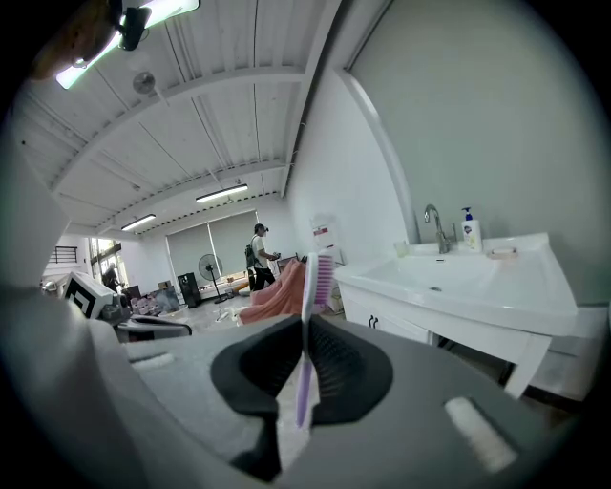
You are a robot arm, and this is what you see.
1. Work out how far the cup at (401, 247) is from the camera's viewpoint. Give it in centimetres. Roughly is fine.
83 centimetres
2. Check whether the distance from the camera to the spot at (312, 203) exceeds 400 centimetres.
nope
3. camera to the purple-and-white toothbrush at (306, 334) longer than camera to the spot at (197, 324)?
nope
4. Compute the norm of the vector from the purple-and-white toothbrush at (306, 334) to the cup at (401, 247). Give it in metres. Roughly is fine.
0.95 metres
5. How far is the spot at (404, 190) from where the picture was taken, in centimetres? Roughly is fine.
87 centimetres
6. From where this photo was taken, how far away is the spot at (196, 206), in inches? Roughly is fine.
139 inches
